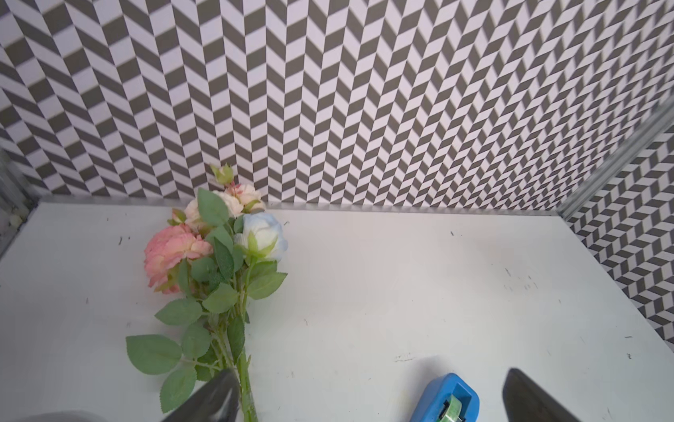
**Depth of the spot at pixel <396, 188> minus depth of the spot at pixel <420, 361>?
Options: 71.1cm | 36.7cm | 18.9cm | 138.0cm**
18.9cm

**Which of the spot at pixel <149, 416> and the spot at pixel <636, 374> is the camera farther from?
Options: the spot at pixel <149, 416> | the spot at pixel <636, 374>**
the spot at pixel <636, 374>

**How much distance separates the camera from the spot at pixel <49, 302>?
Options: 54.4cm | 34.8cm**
34.8cm

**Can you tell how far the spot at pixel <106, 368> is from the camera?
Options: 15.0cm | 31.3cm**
31.3cm

